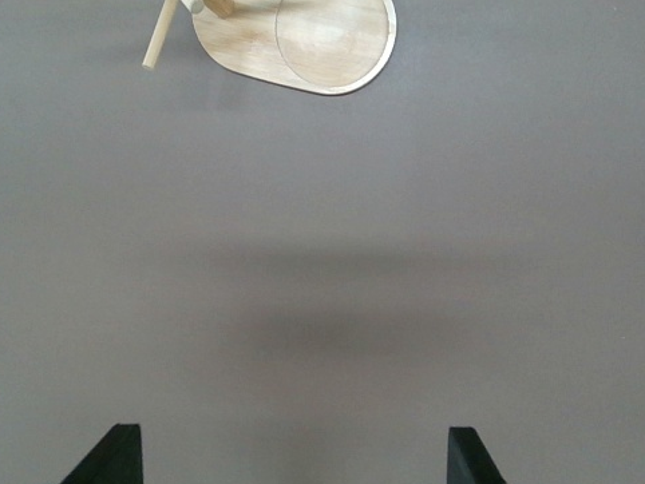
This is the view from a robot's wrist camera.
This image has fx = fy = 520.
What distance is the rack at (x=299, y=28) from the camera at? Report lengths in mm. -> Approx. 546 millimetres.
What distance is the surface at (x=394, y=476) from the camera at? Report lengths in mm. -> Approx. 651 millimetres.
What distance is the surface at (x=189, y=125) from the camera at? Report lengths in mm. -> Approx. 583 millimetres.
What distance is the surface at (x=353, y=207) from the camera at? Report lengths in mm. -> Approx. 586 millimetres.
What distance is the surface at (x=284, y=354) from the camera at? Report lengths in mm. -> Approx. 630 millimetres.
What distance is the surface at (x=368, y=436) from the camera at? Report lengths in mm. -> Approx. 642 millimetres.
